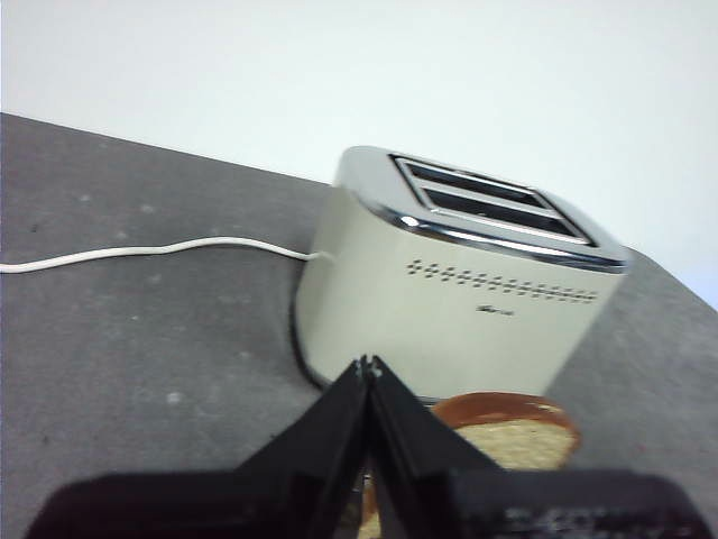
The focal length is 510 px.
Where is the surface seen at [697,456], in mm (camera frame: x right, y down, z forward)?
(347, 196, 537)

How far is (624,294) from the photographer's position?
85.1cm

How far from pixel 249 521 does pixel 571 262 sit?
1.226 ft

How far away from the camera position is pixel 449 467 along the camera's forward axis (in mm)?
79

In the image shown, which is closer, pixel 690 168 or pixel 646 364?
pixel 646 364

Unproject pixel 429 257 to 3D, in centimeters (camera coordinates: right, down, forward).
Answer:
(4.3, -0.9, 35.8)

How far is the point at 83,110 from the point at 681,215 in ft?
3.466

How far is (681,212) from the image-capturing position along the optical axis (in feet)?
3.286

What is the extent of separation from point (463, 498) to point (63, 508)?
4.2 cm

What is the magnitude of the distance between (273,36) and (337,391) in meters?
0.694

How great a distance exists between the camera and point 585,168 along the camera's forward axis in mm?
912

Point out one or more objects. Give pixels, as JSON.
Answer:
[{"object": "white power cord", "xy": [147, 250]}]

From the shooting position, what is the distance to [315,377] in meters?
0.427

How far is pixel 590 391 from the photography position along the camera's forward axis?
0.577m

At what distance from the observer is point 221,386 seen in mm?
410

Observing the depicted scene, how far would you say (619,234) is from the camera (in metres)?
1.011

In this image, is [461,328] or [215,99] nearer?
[461,328]
